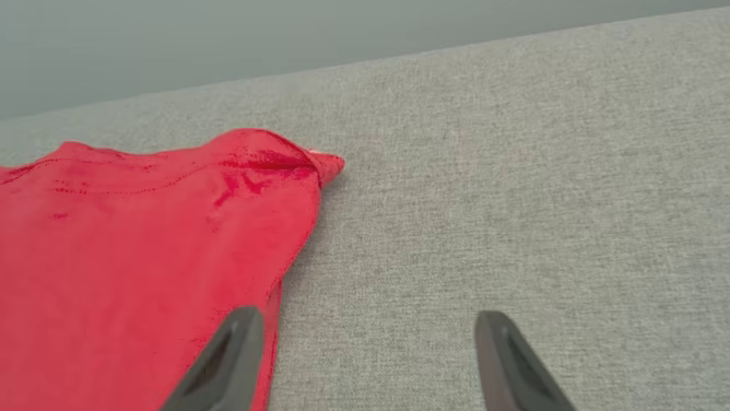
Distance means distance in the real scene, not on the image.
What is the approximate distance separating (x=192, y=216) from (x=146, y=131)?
3.54 inches

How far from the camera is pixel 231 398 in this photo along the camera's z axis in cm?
8.2

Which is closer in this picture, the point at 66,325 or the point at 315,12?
the point at 66,325

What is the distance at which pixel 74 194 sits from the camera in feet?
0.902

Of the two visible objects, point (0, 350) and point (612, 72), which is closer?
point (0, 350)

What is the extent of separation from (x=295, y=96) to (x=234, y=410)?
9.28 inches

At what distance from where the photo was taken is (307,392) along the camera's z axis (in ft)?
0.611

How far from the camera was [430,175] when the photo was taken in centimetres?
23.9

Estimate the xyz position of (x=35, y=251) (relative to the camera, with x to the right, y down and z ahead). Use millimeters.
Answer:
(-163, 23, 257)

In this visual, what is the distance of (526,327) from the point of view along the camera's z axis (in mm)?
186

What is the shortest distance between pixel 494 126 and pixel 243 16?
0.333 m

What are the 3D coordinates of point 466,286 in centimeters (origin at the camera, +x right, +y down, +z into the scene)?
(3.8, 3.1, 20.1)

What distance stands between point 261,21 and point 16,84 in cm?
32.1

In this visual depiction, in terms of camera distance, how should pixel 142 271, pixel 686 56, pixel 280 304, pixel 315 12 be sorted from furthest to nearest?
pixel 315 12
pixel 686 56
pixel 142 271
pixel 280 304

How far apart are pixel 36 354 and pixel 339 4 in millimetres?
373

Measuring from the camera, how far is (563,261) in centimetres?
20.0

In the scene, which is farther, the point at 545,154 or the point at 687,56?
the point at 687,56

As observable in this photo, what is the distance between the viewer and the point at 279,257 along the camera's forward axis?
0.708 feet

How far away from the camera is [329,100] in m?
0.290

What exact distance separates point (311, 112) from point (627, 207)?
15.7cm

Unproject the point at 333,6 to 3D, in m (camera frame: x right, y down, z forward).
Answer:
(-0.027, -0.170, 0.485)

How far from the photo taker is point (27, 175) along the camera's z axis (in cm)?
29.5

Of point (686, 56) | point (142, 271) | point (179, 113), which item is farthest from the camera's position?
point (179, 113)
